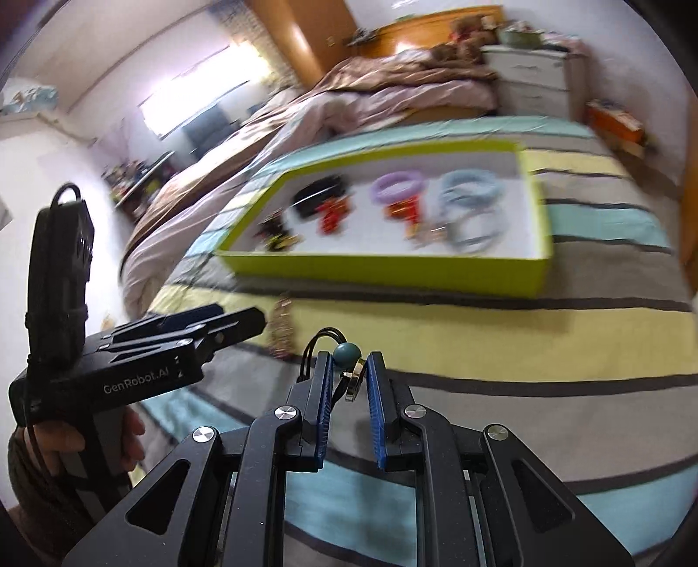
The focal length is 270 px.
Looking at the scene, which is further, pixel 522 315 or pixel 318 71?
pixel 318 71

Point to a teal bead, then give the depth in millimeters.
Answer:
(347,352), 114 millimeters

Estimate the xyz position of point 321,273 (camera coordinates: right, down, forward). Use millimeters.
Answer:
(-20, -7, 193)

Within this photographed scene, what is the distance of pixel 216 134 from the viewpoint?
2.100 m

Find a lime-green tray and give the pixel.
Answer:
[383, 271]

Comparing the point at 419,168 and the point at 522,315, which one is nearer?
the point at 522,315

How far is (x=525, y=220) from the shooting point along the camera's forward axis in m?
0.165

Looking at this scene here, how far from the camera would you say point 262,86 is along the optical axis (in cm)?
219.9

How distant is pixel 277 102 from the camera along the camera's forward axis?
6.914 feet

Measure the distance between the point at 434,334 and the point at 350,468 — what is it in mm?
86

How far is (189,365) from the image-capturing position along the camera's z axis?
0.320ft

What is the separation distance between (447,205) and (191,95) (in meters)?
3.057

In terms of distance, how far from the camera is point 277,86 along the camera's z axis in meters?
2.161

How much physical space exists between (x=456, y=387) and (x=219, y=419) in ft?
0.512

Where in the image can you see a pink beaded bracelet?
(281, 331)

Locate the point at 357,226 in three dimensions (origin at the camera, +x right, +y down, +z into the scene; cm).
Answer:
(0.7, -4.9, 23.0)

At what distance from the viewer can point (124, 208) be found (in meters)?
1.873

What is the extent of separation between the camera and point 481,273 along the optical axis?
13.1 cm

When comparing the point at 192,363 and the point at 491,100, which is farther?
the point at 491,100

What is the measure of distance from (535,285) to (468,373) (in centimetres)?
6.0
